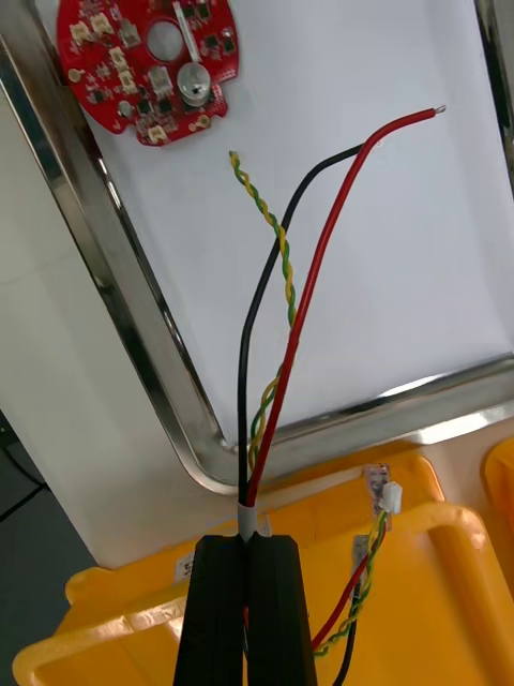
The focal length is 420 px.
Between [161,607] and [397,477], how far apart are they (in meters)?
0.165

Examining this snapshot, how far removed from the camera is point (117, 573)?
12.52 inches

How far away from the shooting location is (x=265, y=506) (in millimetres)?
304

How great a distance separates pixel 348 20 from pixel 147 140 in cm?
12.1

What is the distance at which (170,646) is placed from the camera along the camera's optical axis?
0.341 metres

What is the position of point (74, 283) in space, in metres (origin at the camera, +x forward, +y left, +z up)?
(0.263, 0.108, 0.037)

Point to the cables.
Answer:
(312, 288)

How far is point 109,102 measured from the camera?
0.219 m

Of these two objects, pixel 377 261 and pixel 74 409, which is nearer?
pixel 377 261

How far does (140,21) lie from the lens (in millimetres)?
211

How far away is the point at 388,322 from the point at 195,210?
0.439ft

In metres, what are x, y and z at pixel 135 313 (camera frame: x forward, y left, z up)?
(0.242, 0.064, 0.017)

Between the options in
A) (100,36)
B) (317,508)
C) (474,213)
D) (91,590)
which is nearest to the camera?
(100,36)

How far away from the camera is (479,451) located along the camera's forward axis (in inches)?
11.32

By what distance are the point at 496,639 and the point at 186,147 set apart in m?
0.351

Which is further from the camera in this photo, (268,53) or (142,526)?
(142,526)

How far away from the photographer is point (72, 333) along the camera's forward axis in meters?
0.273

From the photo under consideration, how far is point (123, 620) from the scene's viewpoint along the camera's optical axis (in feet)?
0.827
